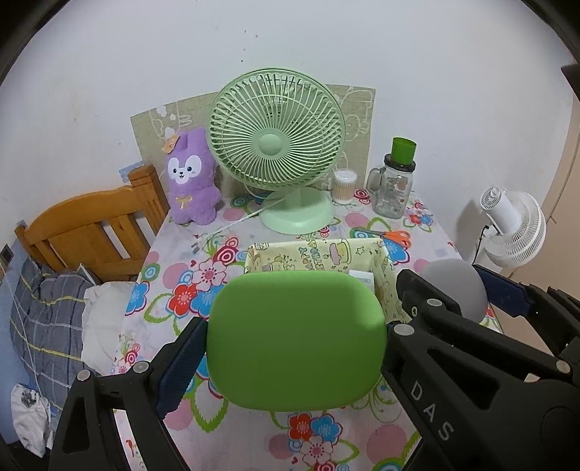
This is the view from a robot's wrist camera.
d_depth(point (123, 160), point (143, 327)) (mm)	165
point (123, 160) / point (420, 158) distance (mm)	839
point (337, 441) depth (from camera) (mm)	193
